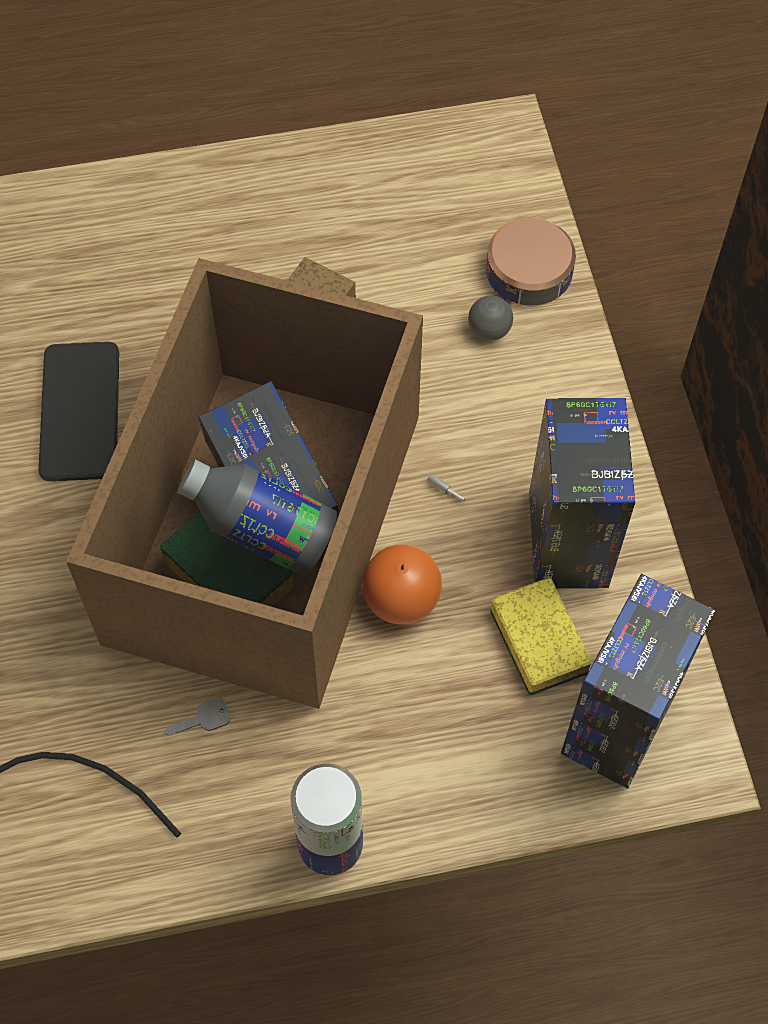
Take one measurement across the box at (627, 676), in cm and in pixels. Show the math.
Real size ≈ 6.3 cm
Edges: (595, 661), (672, 699)
Apparent size = √((672 - 595)² + (699 - 661)²) = 86 px
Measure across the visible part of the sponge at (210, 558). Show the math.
Real size ≈ 10.8 cm
Edges: (173, 534), (276, 601)
Apparent size = √((276 - 173)² + (601 - 534)²) = 123 px
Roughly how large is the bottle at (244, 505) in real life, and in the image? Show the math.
Real size ≈ 12.4 cm
Edges: (184, 475), (325, 546)
Apparent size = √((325 - 184)² + (546 - 475)²) = 158 px
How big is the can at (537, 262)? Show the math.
Real size ≈ 8.4 cm
Edges: (486, 262), (574, 262)
Apparent size = 574 - 486 = 88 px
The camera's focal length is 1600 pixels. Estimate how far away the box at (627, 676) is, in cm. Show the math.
Distance from the camera = focal length · real size / apparent size = 1600 · 6.3 / 86 = 117.2 cm
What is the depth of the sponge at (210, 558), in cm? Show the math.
Distance from the camera = focal length · real size / apparent size = 1600 · 10.8 / 123 = 140.5 cm
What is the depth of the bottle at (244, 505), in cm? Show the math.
Distance from the camera = focal length · real size / apparent size = 1600 · 12.4 / 158 = 125.6 cm
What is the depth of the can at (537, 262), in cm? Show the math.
Distance from the camera = focal length · real size / apparent size = 1600 · 8.4 / 88 = 152.7 cm
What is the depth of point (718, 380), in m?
2.13
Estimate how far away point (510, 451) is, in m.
1.48
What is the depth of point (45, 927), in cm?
128.0
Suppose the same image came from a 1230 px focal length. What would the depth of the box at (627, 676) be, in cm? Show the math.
Distance from the camera = focal length · real size / apparent size = 1230 · 6.3 / 86 = 90.1 cm
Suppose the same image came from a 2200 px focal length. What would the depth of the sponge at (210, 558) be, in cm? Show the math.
Distance from the camera = focal length · real size / apparent size = 2200 · 10.8 / 123 = 193.2 cm
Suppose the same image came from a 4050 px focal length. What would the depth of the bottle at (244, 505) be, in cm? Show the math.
Distance from the camera = focal length · real size / apparent size = 4050 · 12.4 / 158 = 317.8 cm
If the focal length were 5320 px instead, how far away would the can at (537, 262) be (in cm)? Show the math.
Distance from the camera = focal length · real size / apparent size = 5320 · 8.4 / 88 = 507.8 cm
